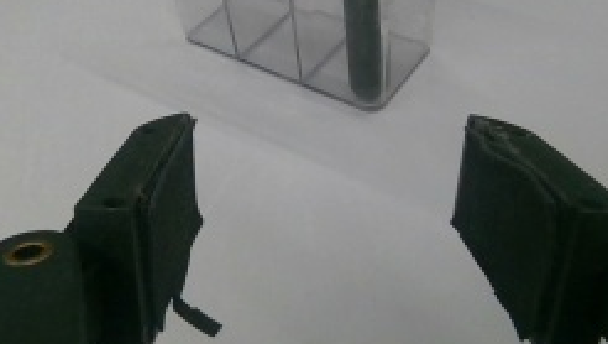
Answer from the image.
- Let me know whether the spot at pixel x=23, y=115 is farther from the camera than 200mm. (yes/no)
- yes
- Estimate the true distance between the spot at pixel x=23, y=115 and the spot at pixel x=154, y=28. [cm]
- 9.0cm
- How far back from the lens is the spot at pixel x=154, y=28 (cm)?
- 31.4cm
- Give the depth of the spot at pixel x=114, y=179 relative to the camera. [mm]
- 78mm
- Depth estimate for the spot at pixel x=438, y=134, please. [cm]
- 24.4cm
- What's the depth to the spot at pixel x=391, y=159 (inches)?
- 9.3in
